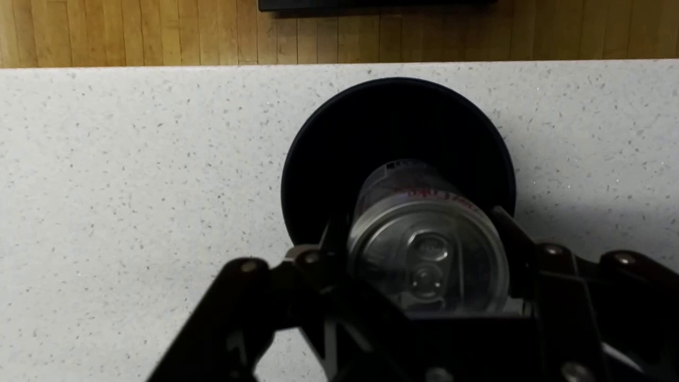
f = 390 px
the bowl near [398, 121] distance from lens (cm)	22.5
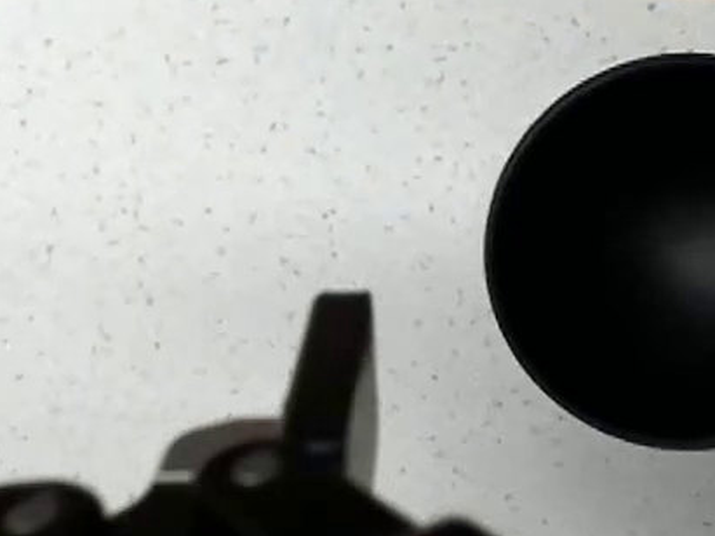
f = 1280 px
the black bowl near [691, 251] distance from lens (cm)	43.4
